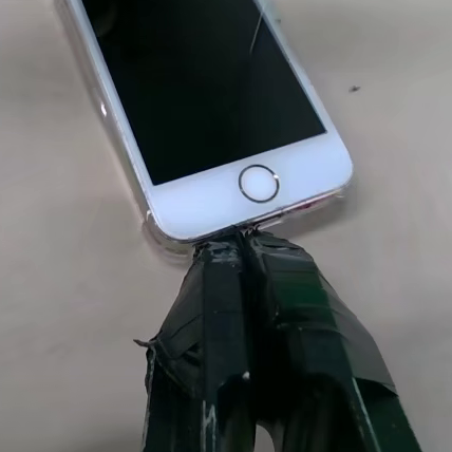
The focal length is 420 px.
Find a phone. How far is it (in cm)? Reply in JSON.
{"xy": [241, 140], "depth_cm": 11.0}
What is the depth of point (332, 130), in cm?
11.7
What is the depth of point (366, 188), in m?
0.12
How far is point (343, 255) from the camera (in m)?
0.12
